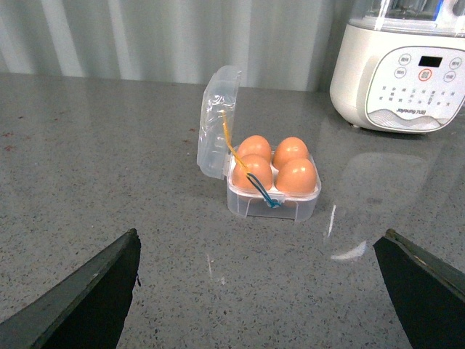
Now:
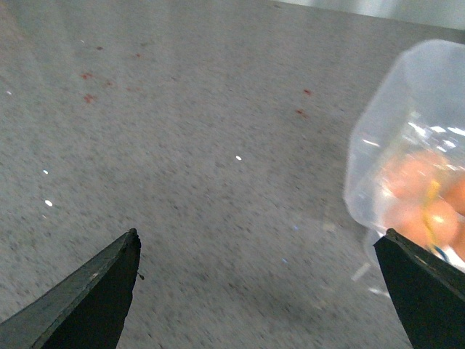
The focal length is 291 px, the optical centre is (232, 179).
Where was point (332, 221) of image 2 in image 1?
[206, 196]
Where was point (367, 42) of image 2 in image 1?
[239, 100]
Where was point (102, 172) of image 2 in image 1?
[20, 190]
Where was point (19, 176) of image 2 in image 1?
out of view
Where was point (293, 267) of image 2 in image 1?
[175, 223]
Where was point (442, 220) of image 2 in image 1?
[258, 165]
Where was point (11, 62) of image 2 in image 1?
out of view
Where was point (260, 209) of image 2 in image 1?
[152, 196]
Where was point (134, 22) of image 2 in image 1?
[53, 100]
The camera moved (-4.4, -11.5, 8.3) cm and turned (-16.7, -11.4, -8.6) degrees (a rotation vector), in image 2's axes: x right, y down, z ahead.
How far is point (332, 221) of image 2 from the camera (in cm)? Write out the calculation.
Match in image 1: (206, 196)
Lens distortion: small
Without the rotation = (206, 196) rotated by (16.7, 11.4, 8.6) degrees = (269, 110)
Shift in y = 110 − 221 = -111 px
Pixels from centre = 110 − 179 = -69 px
Depth = (focal length × move down − pixels from centre × move ahead) / shift = (291 × (-11.5) − (-69) × 8.3) / (-111) = (-3346.5 − (-572.7)) / (-111) = -2773.8 / (-111) = 25.0 cm
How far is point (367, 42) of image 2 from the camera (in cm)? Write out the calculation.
Match in image 1: (239, 100)
Lens distortion: small
Without the rotation = (239, 100) rotated by (16.7, 11.4, 8.6) degrees = (324, 1)
Shift in x = 324 − 367 = -43 px
Pixels from centre = 324 − 232 = 92 px
Depth = (focal length × move right − pixels from centre × move ahead) / shift = (291 × (-4.4) − 92 × 8.3) / (-43) = (-1280.4 − 763.6) / (-43) = -2044 / (-43) = 47.5 cm
